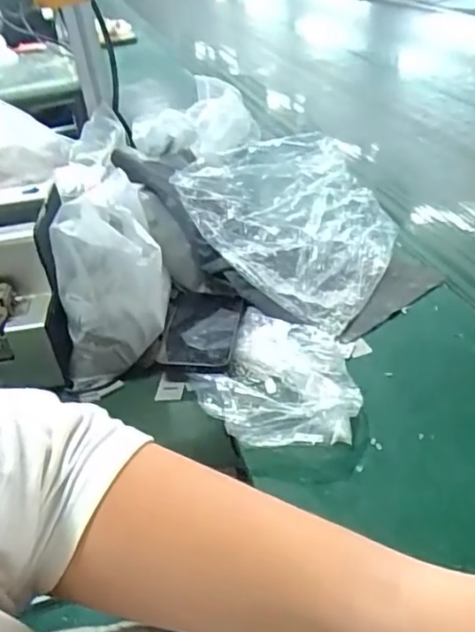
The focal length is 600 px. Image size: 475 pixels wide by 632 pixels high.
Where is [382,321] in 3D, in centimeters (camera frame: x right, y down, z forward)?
(15.5, 0.6, 64.8)

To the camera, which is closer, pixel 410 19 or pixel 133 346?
pixel 133 346

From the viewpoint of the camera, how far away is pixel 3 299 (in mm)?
563

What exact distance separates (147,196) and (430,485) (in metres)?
0.457

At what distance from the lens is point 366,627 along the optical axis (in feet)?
0.851

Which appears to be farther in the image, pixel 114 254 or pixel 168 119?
pixel 168 119

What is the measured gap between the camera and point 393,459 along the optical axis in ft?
1.625

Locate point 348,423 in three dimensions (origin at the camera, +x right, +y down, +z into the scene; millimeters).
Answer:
(95, 93, 517)

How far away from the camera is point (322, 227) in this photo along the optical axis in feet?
2.536

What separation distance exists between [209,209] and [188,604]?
0.530m

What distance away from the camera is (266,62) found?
1.989 meters

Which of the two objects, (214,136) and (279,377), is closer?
(279,377)

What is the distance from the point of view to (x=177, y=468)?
0.345 metres

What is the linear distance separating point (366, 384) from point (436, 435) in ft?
0.285

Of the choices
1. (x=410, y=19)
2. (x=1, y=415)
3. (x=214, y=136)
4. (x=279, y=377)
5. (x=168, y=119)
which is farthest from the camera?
(x=410, y=19)

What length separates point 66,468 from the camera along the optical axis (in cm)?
33.8

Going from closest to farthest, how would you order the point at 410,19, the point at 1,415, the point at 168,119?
1. the point at 1,415
2. the point at 168,119
3. the point at 410,19

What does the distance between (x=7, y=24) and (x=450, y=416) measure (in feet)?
7.460

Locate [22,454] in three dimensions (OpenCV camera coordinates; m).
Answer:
(-0.118, 0.076, 0.323)

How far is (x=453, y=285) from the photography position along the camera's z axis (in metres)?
0.687

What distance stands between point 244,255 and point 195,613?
1.514 ft

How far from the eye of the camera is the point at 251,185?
2.463 ft
